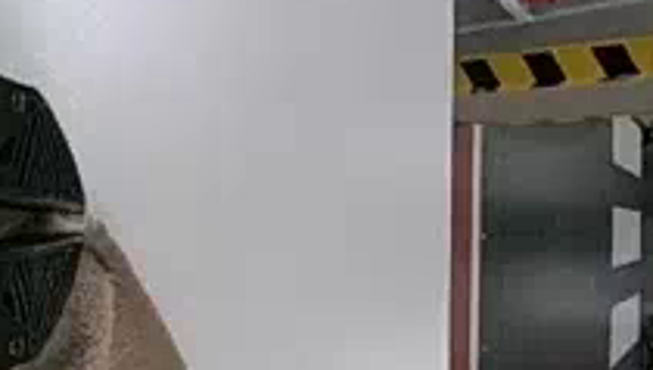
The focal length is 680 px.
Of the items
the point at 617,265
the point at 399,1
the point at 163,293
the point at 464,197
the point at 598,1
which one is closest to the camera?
the point at 163,293

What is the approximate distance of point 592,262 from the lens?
5341mm

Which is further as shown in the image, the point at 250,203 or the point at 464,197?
the point at 464,197

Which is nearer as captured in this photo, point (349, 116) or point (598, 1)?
point (349, 116)

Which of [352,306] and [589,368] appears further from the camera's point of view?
[589,368]

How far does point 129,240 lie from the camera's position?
10.15 inches

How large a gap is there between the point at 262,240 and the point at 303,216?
0.032 metres

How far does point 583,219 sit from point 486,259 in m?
2.207

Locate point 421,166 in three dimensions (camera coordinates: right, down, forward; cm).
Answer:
(6.2, -1.2, 44.9)

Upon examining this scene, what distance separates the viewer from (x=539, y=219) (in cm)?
395.8

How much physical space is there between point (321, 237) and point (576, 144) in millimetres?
4813

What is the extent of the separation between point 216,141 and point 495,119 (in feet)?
8.011

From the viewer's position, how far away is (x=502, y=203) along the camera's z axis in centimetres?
334.7

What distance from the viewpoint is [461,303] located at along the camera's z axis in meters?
2.849

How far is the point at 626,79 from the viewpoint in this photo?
1.876 meters

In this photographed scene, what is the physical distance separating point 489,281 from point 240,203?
3018 mm

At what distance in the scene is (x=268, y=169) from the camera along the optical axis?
0.326m

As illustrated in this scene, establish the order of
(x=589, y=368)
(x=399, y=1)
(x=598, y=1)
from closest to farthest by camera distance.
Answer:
(x=399, y=1) → (x=598, y=1) → (x=589, y=368)

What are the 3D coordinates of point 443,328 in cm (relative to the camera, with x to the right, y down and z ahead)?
(8.2, 10.1, 47.1)

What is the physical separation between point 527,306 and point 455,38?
2148mm

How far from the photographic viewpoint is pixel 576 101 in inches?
90.24

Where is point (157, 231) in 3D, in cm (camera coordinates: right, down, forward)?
(-6.9, 1.9, 27.4)

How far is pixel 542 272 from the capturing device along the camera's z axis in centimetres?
399.9
